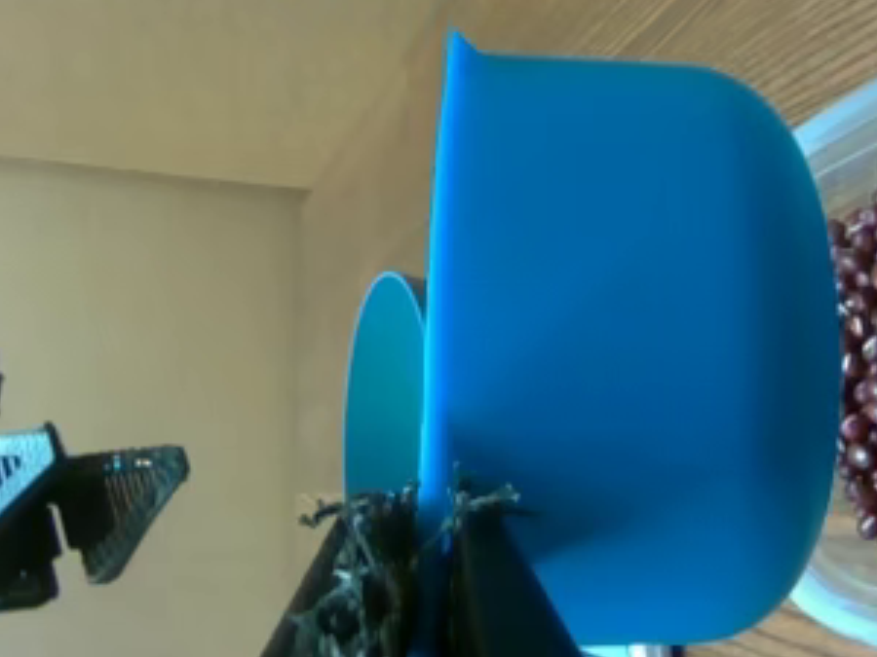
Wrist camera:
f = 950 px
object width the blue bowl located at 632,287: 1.8in.
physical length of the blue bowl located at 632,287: 2.7in.
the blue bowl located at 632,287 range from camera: 4.0in.
